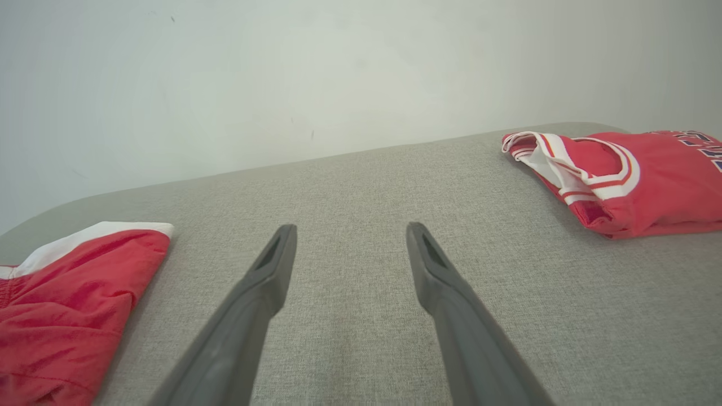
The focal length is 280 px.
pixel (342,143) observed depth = 60 centimeters
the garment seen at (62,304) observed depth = 20 centimeters
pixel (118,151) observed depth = 62 centimeters
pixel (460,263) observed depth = 21 centimeters
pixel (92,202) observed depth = 43 centimeters
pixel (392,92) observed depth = 54 centimeters
